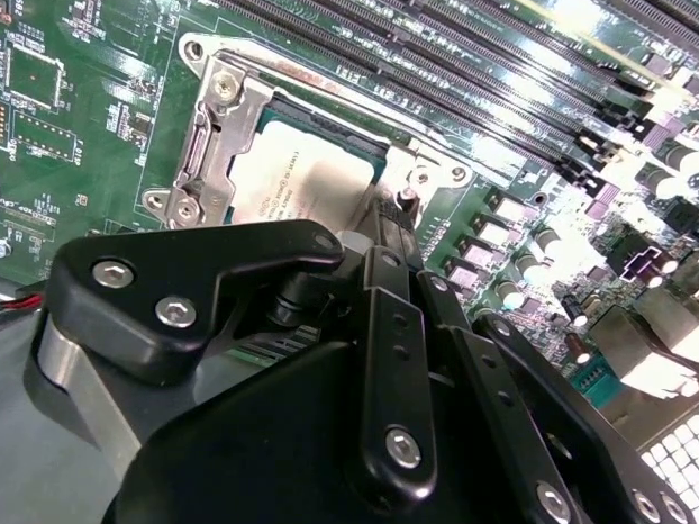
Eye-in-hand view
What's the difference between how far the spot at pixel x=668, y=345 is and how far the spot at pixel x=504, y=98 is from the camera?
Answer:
The spot at pixel x=668, y=345 sits deeper in the scene than the spot at pixel x=504, y=98, by 23mm.
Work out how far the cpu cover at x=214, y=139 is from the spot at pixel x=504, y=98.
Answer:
As the crow flies, the cpu cover at x=214, y=139 to the spot at pixel x=504, y=98 is 93mm.
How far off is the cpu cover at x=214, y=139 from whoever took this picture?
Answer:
The cpu cover at x=214, y=139 is at a depth of 143mm.
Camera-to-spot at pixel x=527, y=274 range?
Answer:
Seen from the camera, the spot at pixel x=527, y=274 lies at a depth of 167mm.
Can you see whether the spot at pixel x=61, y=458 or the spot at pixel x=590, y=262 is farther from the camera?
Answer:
Of the spot at pixel x=61, y=458 and the spot at pixel x=590, y=262, the one farther from the camera is the spot at pixel x=590, y=262.
